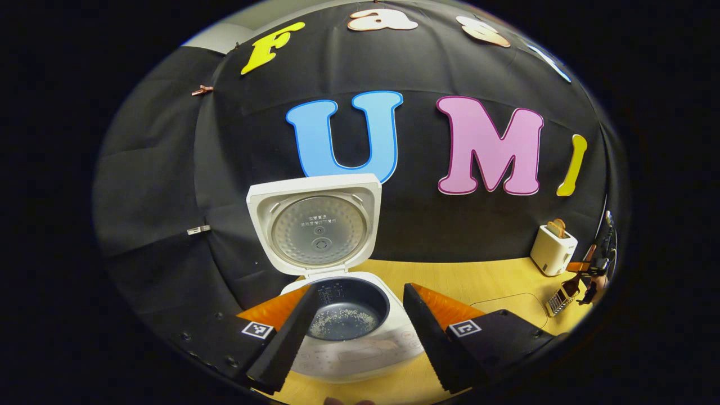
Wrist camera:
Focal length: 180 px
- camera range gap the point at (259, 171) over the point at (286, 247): 0.21 m
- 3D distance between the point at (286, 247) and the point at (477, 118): 0.56 m
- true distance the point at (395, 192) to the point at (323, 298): 0.37 m
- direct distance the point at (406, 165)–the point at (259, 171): 0.48 m
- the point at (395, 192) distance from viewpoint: 0.49 m
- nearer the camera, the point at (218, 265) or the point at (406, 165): The point at (406, 165)
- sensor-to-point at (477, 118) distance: 0.33 m
